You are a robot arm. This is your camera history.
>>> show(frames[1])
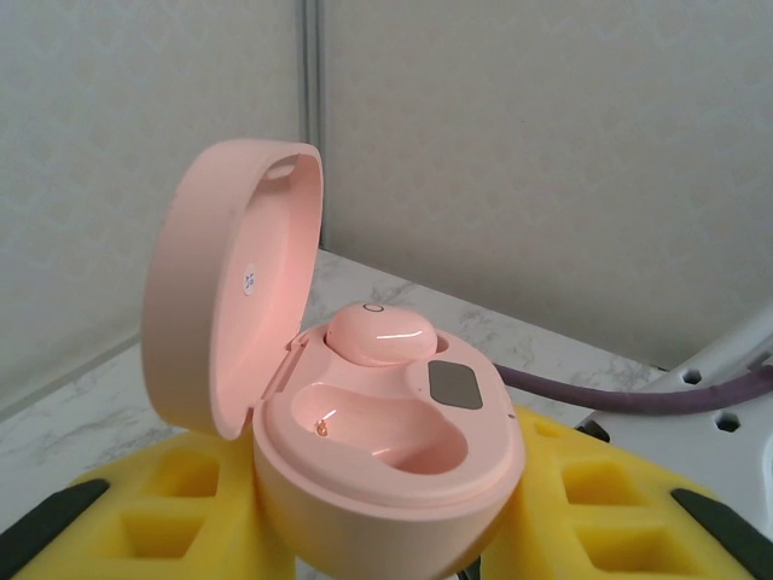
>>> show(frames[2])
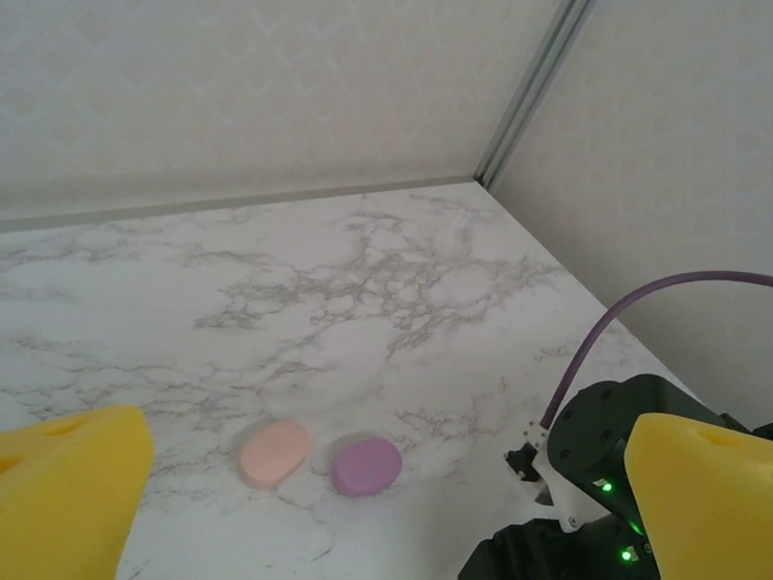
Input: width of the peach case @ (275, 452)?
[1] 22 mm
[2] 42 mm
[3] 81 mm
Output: [2]
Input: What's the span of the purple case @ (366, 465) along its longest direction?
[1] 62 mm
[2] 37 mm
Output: [1]
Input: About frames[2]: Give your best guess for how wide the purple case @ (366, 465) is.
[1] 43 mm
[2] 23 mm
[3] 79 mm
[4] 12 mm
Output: [1]
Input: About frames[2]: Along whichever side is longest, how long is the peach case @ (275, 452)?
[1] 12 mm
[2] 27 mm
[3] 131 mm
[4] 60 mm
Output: [4]
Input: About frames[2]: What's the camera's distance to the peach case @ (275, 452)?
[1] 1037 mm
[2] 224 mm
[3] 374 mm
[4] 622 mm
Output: [3]
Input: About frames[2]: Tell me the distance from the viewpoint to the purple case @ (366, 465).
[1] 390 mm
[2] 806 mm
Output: [1]
